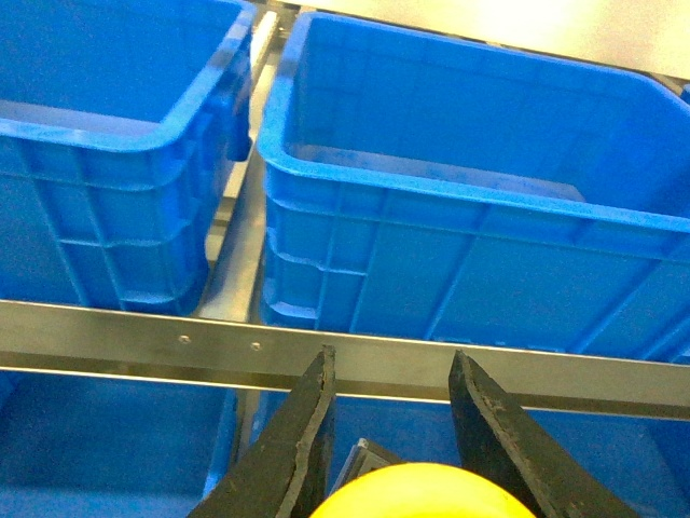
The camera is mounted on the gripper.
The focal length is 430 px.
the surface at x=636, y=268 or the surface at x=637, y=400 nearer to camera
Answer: the surface at x=636, y=268
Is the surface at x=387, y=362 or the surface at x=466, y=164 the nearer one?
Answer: the surface at x=387, y=362
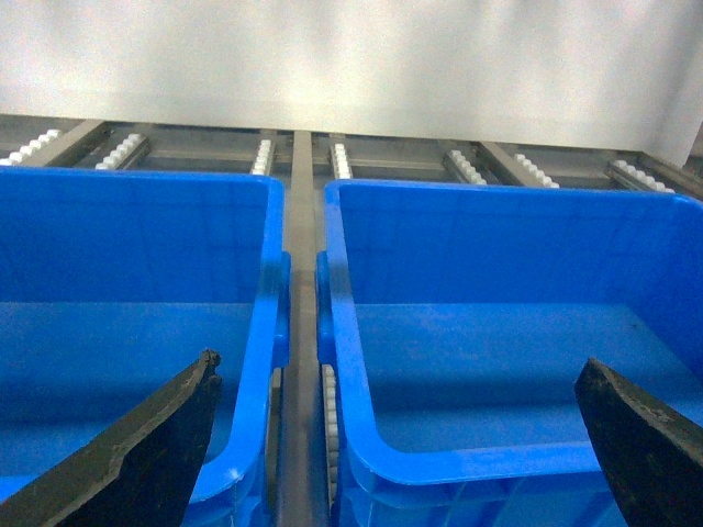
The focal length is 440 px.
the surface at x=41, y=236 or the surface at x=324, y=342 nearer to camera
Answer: the surface at x=324, y=342
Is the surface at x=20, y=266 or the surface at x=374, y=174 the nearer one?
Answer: the surface at x=20, y=266
